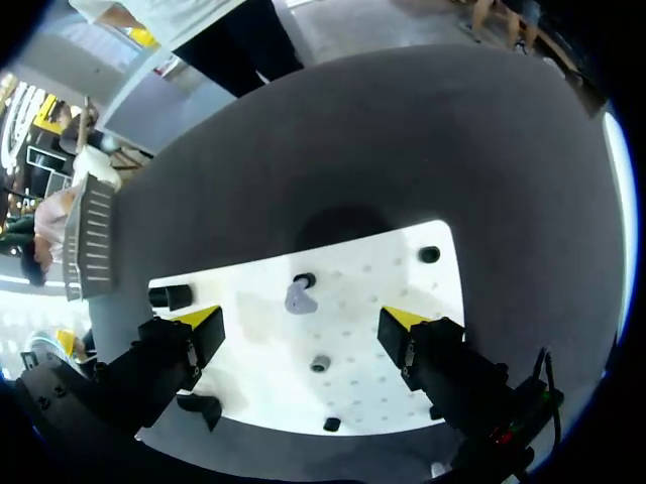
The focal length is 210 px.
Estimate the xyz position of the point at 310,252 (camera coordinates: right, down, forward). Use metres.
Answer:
(0.000, 0.012, 0.144)

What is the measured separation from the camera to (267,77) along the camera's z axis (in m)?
0.573

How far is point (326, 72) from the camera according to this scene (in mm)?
170

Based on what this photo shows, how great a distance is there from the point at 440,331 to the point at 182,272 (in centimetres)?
22.1

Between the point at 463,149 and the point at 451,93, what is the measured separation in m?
0.063

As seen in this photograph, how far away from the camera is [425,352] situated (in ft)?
0.201

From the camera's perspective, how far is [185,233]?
0.195 m

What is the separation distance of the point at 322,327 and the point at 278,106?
7.79 inches

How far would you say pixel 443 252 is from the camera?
11.6 cm

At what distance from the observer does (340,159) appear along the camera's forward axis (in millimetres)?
152

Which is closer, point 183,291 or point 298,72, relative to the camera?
point 183,291

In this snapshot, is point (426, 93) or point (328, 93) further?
point (328, 93)

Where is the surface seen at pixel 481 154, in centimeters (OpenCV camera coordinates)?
(13.1, -6.2, 11.6)

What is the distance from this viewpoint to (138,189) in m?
0.251

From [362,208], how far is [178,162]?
0.743 feet

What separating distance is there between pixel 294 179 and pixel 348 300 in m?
0.098

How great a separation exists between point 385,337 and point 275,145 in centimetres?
16.7

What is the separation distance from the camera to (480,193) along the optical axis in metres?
0.115

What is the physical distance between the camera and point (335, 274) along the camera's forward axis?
0.136m

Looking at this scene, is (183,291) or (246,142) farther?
(246,142)

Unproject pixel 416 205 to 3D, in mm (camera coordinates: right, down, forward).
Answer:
(71, -20, 131)

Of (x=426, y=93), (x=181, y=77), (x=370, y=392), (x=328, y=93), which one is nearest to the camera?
(x=370, y=392)

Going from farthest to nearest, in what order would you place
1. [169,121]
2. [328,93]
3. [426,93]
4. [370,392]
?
[169,121]
[328,93]
[426,93]
[370,392]
